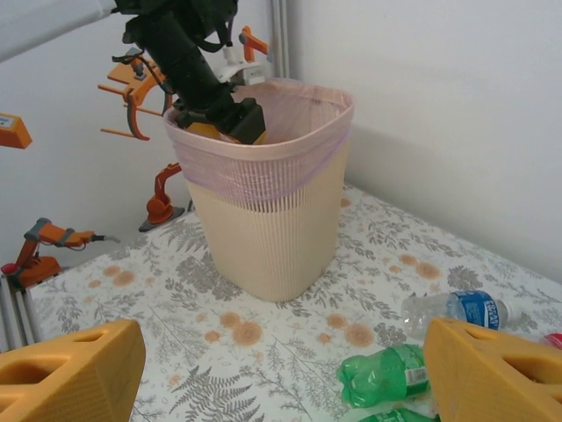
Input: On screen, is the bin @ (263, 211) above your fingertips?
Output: Yes
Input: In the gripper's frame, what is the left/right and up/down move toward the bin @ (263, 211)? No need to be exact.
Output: Left: 2 cm, down: 14 cm
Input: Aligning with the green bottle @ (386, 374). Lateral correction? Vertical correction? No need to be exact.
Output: Right: 13 cm, down: 29 cm
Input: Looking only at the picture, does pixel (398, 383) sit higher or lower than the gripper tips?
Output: Lower
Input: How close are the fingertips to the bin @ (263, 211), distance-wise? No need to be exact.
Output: 38 cm
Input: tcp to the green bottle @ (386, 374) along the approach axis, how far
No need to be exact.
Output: 22 cm
